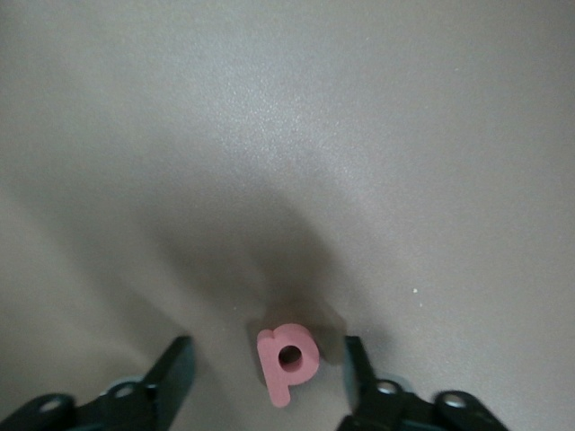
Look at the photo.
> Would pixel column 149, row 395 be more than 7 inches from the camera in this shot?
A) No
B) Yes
A)
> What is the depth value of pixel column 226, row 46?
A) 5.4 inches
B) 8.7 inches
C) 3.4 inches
A)
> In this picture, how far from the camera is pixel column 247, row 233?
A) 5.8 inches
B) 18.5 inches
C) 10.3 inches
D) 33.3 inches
A)
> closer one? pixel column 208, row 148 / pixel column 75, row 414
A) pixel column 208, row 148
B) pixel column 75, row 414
B)
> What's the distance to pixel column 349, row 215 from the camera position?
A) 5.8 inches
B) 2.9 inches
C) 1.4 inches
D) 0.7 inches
A)
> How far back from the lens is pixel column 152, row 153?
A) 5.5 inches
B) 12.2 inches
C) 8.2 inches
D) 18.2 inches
A)
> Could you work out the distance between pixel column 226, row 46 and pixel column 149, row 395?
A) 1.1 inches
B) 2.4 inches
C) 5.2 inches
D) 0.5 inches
C)
